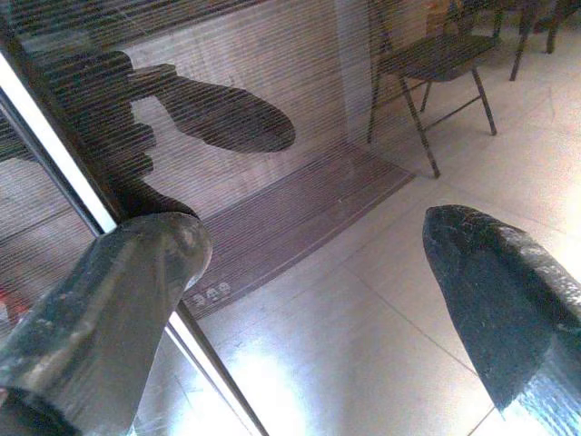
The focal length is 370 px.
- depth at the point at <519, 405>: 6.7cm.
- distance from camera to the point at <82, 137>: 8.1cm.
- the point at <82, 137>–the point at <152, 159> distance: 1.9cm.
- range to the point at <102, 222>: 9.1cm.
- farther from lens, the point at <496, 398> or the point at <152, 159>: The point at <152, 159>.
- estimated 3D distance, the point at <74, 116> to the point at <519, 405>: 10.5cm.
